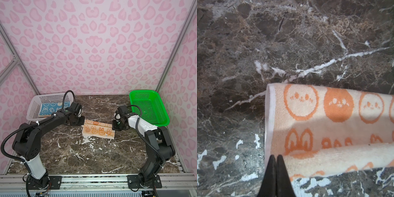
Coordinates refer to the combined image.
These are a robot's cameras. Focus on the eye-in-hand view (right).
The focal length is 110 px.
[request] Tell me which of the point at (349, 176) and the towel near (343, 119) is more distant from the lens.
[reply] point at (349, 176)
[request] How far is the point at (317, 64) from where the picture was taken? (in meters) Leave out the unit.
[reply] 0.174
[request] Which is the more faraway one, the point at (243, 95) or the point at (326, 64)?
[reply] point at (326, 64)
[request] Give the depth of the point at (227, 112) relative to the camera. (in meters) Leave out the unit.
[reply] 0.132
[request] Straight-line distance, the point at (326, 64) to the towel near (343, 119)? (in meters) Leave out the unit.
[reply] 0.079
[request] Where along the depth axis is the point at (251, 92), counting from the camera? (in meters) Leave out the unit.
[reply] 0.141
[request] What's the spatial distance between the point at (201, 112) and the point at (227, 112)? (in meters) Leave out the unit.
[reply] 0.032
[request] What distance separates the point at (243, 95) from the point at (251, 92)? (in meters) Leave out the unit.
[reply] 0.010
